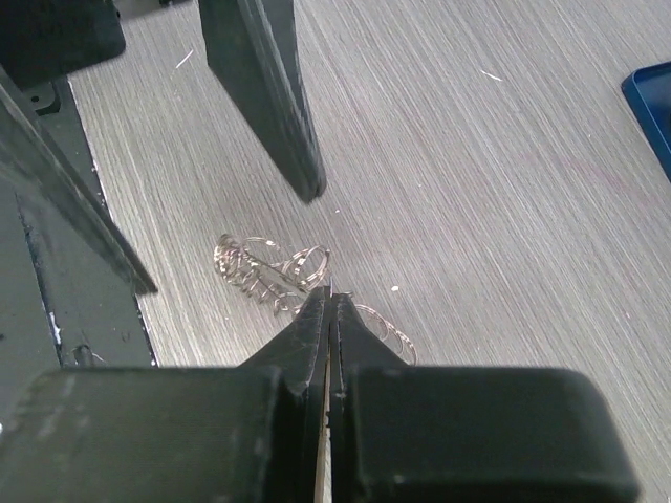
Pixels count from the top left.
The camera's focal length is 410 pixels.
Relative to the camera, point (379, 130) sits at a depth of 37.2cm.
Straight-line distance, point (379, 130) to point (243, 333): 21.2cm.
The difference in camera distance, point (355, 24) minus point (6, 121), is 31.7cm.
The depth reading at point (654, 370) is 33.8cm.
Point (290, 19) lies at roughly 11.3cm from the camera.
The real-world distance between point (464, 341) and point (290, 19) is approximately 28.0cm.
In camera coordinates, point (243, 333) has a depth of 31.1cm.
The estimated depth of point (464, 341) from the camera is 32.8cm.
